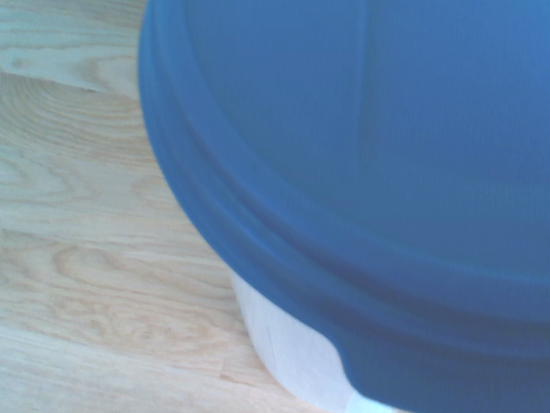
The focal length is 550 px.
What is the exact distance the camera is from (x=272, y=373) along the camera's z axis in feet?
0.835

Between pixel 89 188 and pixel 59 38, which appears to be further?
pixel 59 38

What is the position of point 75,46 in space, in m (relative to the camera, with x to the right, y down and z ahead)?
(-0.131, -0.105, 0.360)

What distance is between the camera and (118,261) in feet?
0.981

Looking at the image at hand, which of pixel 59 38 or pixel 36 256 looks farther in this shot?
pixel 59 38

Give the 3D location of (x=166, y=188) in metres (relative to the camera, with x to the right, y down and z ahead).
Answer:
(-0.063, -0.011, 0.319)

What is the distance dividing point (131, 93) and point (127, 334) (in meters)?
0.151

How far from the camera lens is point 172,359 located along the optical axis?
27.8 cm

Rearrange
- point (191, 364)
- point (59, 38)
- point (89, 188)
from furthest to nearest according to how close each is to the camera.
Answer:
point (59, 38), point (89, 188), point (191, 364)

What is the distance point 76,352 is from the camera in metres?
0.279

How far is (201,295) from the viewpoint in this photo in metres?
0.291

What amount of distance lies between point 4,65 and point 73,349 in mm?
193

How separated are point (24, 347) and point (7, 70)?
0.586ft

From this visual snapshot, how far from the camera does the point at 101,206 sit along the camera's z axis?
0.312 metres

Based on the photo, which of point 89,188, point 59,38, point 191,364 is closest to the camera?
point 191,364

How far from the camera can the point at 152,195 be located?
0.315 m

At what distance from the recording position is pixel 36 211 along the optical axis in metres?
0.311

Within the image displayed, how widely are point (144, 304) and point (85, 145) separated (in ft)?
0.350

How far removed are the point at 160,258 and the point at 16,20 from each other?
0.201 meters

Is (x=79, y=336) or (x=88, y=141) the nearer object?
(x=79, y=336)

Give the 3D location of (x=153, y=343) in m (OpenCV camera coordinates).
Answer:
(-0.062, 0.070, 0.281)

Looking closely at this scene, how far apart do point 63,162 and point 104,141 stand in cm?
2.6

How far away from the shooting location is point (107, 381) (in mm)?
274
